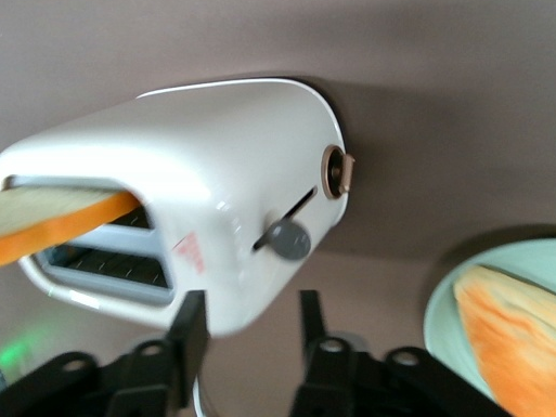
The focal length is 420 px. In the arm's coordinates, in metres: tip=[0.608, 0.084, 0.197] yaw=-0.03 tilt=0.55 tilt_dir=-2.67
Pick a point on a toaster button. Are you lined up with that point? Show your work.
Toaster button: pixel (288, 239)
Spot straight below the gripper: (392, 140)
Offset right in the image: about -0.016 m
Offset up in the image: about -0.010 m
Image right, in the arm's axes = (cos(yaw), sin(yaw)) = (cos(-0.03), sin(-0.03)) = (1.000, -0.030)
Image up, in the arm's axes = (-sin(yaw), cos(yaw)) = (0.030, 1.000)
Move = offset right * image right + offset up * image up = -0.016 * (1.000, -0.030) + (-0.010) * (0.030, 1.000) = (-0.016, -0.010) m
New position = tip + move = (0.608, 0.084) + (-0.016, -0.010) = (0.592, 0.074) m
Length of the move = sqrt((-0.016)^2 + (-0.010)^2) = 0.019 m
Lined up (within 0.02 m)? 0.019 < 0.02, so yes
